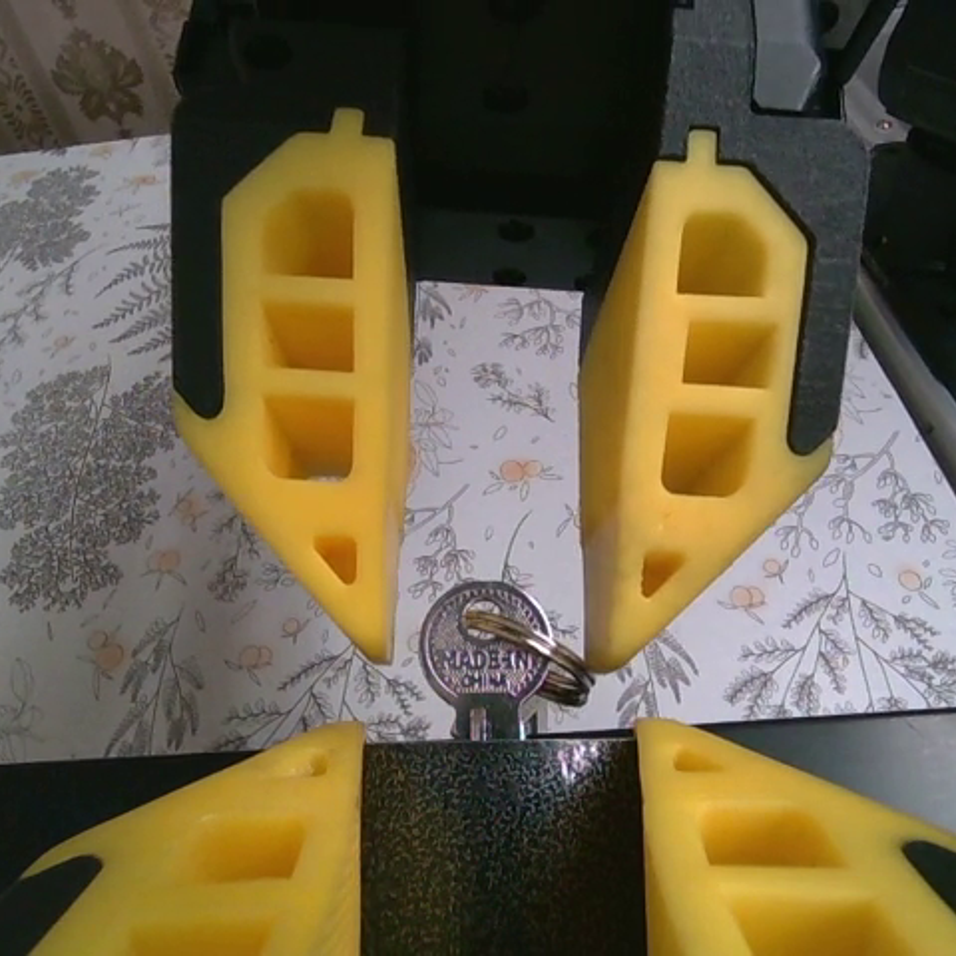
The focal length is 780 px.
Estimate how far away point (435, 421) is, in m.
0.387
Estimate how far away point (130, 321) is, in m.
0.453
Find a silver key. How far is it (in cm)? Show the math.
Position in the image: (484, 676)
Opposite edges: (423, 661), (548, 661)
Size in the image = 548 − 423 = 125 px
Actual size ≈ 1.5 cm
Depth = focal length × actual size / size in the image = 780 × 1.5 / 125 = 9.4 cm
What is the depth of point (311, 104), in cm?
9.3
